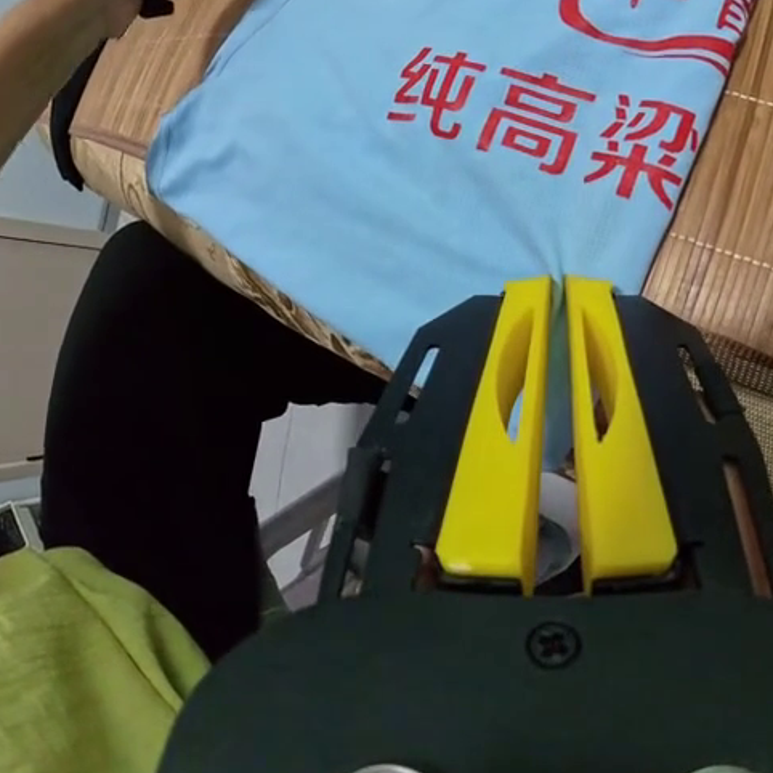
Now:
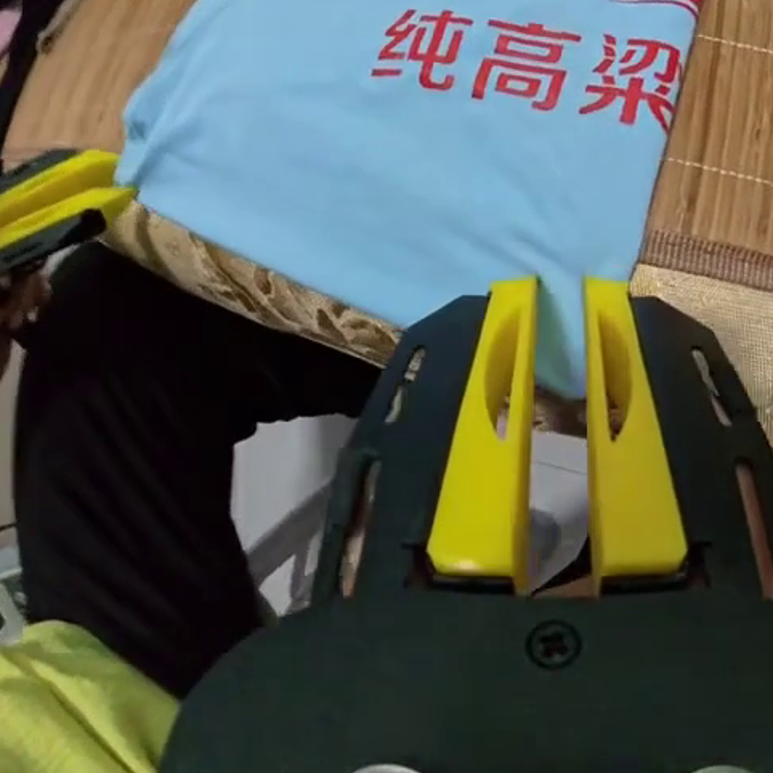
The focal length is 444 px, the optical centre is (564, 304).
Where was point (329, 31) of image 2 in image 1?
[352, 65]
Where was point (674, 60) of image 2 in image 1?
[686, 126]
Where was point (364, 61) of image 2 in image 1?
[381, 102]
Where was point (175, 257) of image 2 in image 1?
[212, 258]
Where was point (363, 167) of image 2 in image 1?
[371, 212]
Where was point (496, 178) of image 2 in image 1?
[492, 242]
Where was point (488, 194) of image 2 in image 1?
[483, 257]
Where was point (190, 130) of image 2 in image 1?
[223, 150]
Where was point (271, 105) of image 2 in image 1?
[296, 136]
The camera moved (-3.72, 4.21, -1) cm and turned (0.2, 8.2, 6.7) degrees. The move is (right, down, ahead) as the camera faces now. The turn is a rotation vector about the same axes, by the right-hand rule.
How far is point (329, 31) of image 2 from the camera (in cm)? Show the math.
Match in image 1: (352, 65)
Lens distortion: too large to triangulate
Depth by eye ≈ 23.9 cm
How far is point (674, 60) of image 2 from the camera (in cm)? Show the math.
Match in image 1: (686, 126)
Lens distortion: too large to triangulate
Depth by eye ≈ 21.7 cm
